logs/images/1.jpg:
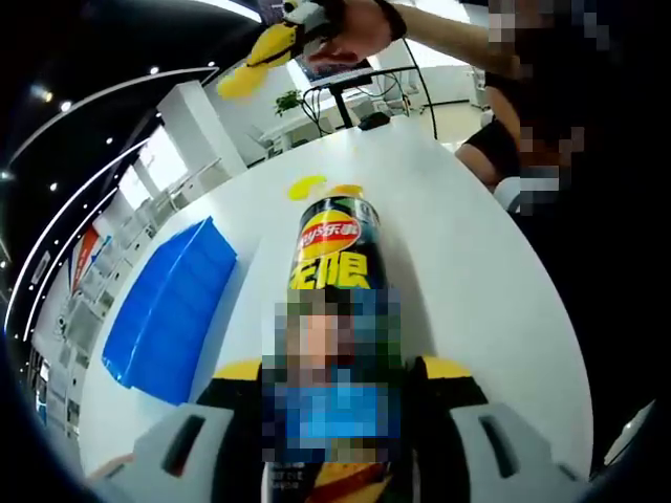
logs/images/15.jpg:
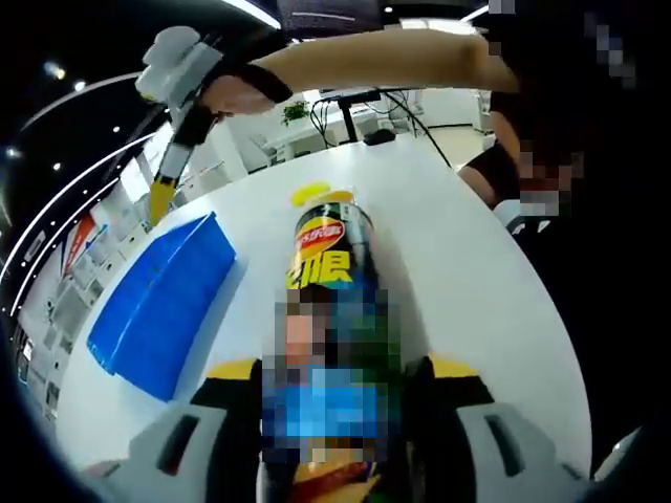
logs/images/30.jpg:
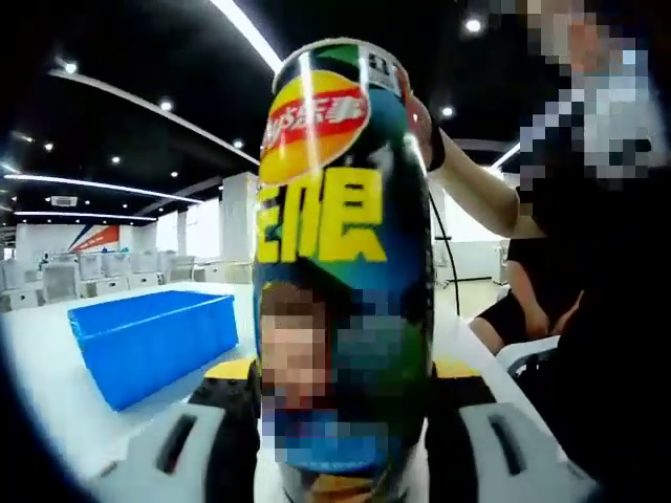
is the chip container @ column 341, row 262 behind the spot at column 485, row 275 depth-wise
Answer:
no
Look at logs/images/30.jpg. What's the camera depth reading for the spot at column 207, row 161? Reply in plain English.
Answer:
It's roughly 138.7 in from the lens.
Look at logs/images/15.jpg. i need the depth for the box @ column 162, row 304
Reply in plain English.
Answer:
Around 6.0 in.
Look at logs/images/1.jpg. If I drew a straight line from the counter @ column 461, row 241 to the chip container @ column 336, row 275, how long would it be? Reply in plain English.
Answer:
About 5.0 in.
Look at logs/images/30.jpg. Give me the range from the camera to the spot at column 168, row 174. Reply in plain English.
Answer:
136.8 in or so.
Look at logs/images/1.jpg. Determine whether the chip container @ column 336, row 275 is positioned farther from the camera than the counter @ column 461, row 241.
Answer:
no
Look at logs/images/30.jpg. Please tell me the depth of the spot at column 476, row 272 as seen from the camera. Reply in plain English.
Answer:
162.0 in or so.
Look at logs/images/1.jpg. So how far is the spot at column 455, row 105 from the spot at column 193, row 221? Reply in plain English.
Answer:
Around 192.1 in, point to point.
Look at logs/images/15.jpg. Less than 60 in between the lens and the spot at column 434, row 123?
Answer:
no
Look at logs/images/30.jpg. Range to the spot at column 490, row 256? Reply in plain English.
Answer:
The spot at column 490, row 256 sits about 157.4 in away.
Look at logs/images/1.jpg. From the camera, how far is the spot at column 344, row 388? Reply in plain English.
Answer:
It's about 3.0 in away.
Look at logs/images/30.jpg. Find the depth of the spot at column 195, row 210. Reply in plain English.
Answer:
It's roughly 191.6 in from the lens.
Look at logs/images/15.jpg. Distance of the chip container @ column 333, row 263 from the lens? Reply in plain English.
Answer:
4.4 in, roughly.
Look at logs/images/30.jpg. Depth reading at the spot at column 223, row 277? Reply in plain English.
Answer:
Depth: 113.8 in.
